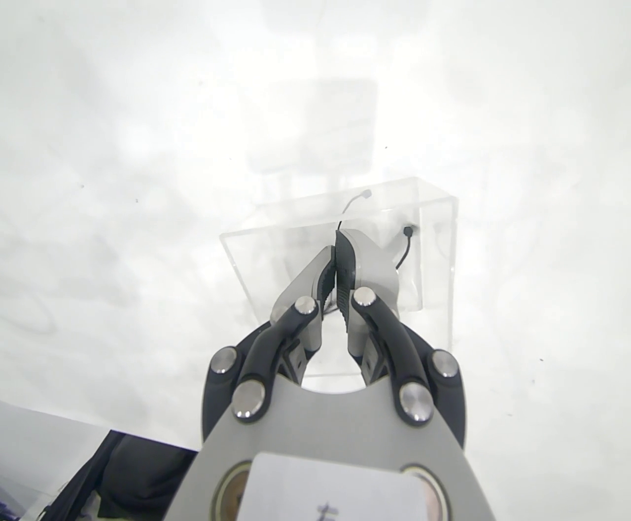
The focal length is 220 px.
1. what's the real distance the spot at (142, 85) to the spot at (315, 52)
Round it.
9cm or so.
2. Is the spot at (467, 271) or the spot at (191, 94) the nearer one?
Pretty sure it's the spot at (191, 94).
3. depth of the spot at (142, 85)
Round it.
Maybe 11cm.
4. What is the Euclidean distance between the spot at (467, 271) and the spot at (207, 31)? Round it.
Estimated: 18cm.
5. In this picture, how far from the camera is the spot at (558, 211)? Round it.
The depth is 12cm.
